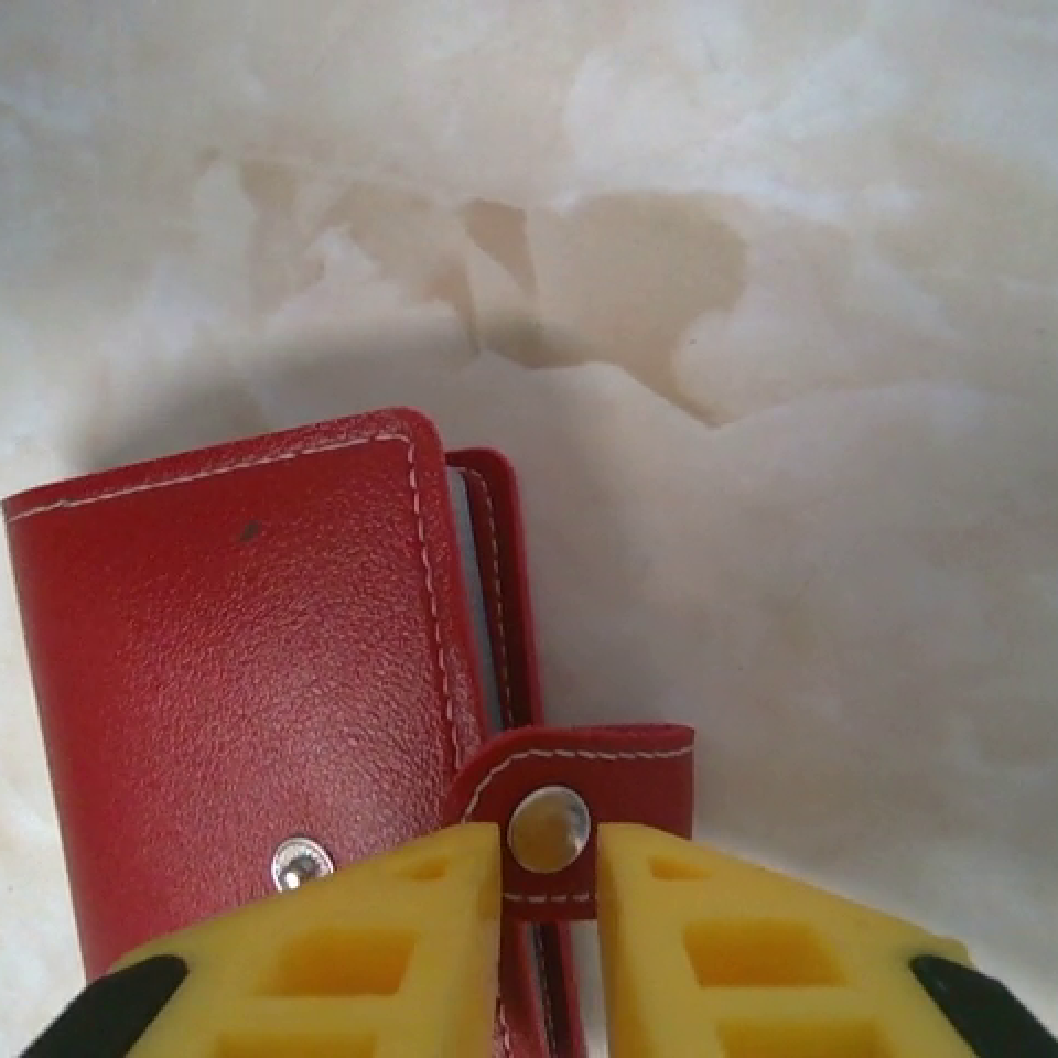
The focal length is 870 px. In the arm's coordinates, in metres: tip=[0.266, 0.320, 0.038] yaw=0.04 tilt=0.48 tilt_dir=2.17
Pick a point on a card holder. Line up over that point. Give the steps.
Card holder: pixel (236, 682)
Going straight down, the gripper lands at: (552, 862)
Offset right in the image ≈ -0.040 m
Offset up in the image ≈ 0.018 m
Image right, in the arm's axes = (cos(yaw), sin(yaw)) = (cos(0.04), sin(0.04)) = (0.999, 0.040)
Image up, in the arm's axes = (-sin(yaw), cos(yaw)) = (-0.040, 0.999)
Move = offset right × image right + offset up × image up = -0.040 × (0.999, 0.040) + 0.018 × (-0.040, 0.999) = (-0.041, 0.016) m
New position = tip + move = (0.266, 0.320) + (-0.041, 0.016) = (0.225, 0.336) m
Distance to move = √((-0.041)² + 0.016²) = 0.044 m
Lined up before moving (within 0.02 m)? 0.044 ≥ 0.02, so no
